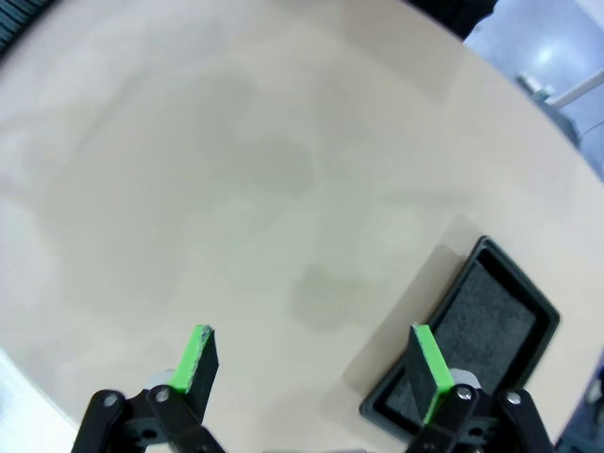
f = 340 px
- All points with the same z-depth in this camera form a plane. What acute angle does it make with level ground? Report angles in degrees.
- ~8°
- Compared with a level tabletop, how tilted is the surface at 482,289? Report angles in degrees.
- ~3°
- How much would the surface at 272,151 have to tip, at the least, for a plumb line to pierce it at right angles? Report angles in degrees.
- ~0°
